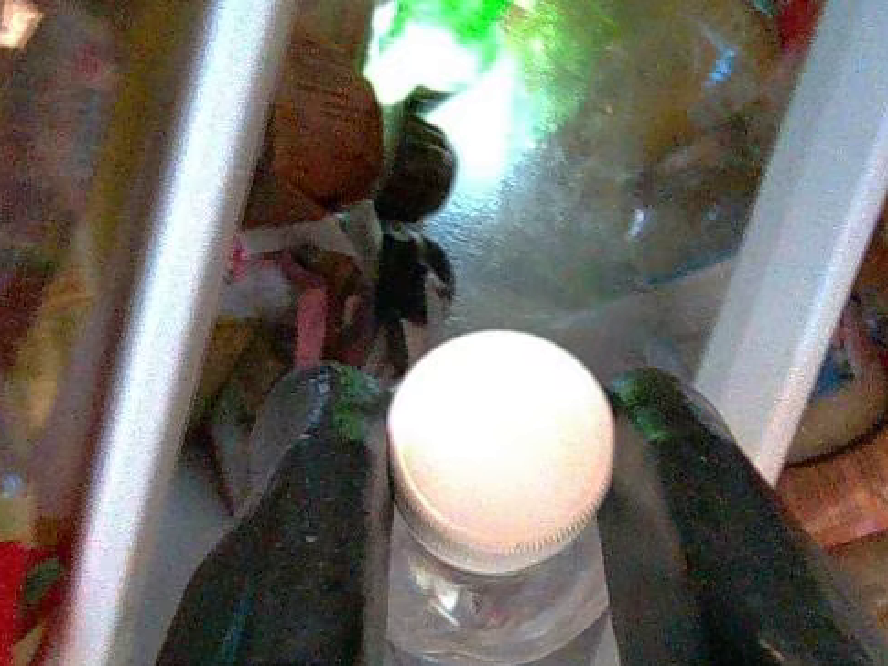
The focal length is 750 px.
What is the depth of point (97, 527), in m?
0.153
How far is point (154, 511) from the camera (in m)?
0.159
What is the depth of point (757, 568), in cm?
6.3
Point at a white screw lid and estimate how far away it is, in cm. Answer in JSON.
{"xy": [500, 419], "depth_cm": 9.0}
